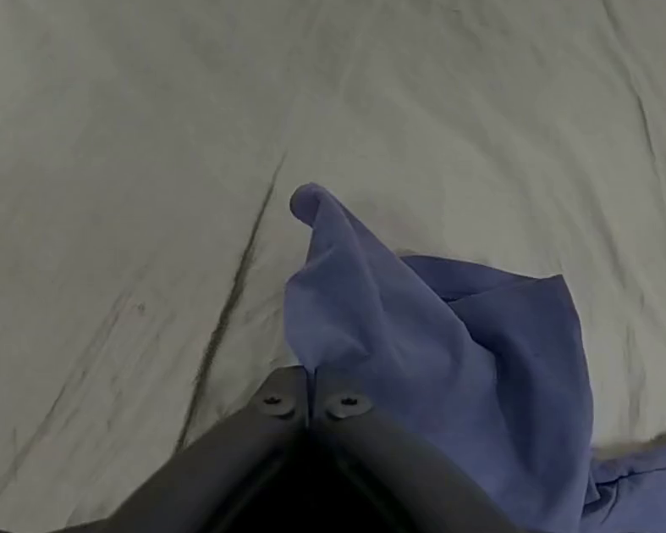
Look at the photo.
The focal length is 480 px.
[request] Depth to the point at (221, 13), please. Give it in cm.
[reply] 31.6cm.
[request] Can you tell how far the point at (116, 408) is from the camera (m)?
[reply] 0.181m.
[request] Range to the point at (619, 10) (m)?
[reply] 0.493m.
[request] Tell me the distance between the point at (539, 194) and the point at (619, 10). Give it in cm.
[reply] 42.2cm.
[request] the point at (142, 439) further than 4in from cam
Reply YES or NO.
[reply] YES.
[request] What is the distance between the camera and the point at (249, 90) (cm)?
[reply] 28.1cm.
